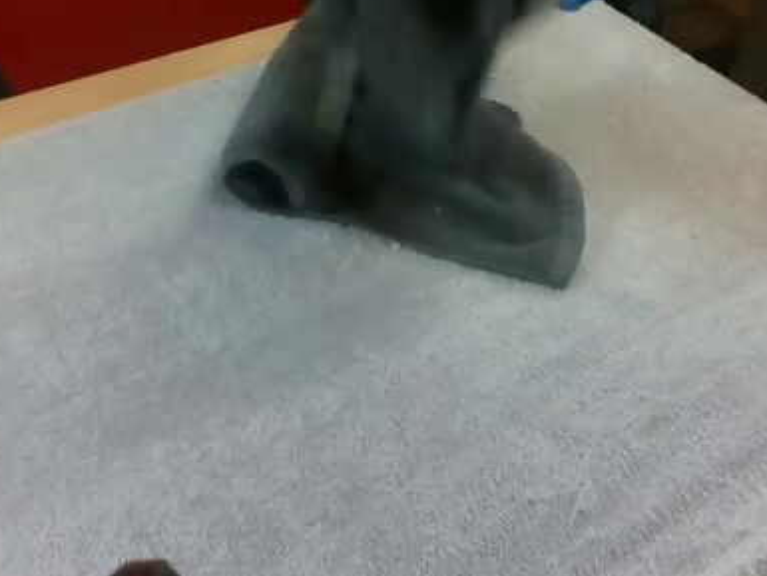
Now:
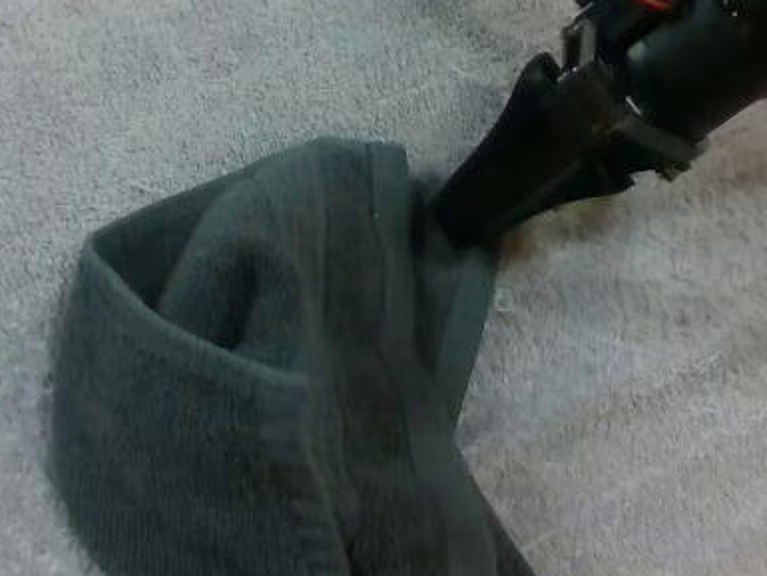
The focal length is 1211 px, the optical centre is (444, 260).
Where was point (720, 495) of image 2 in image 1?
out of view
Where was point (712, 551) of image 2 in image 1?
out of view
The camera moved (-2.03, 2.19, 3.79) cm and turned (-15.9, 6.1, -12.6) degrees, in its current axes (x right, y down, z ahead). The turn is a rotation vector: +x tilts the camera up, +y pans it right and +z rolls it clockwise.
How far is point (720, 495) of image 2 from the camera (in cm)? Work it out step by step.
Match in image 1: out of view, so can't triangulate
Depth ≈ 42.8 cm
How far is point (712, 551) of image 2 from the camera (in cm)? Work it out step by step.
Match in image 1: out of view, so can't triangulate
Depth ≈ 41.6 cm
